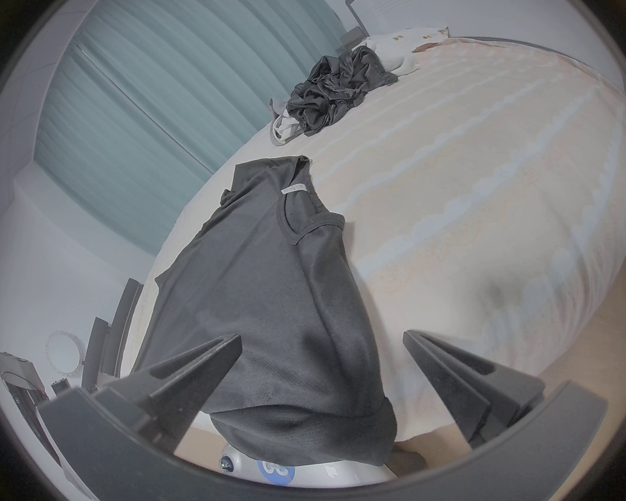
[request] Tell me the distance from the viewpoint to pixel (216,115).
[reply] 116.0 cm
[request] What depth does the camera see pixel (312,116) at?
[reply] 31.4 cm
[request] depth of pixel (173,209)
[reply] 167.5 cm
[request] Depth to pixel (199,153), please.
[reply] 135.1 cm
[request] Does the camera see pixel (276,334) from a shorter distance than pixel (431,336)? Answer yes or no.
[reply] No
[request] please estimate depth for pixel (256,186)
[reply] 33.3 cm
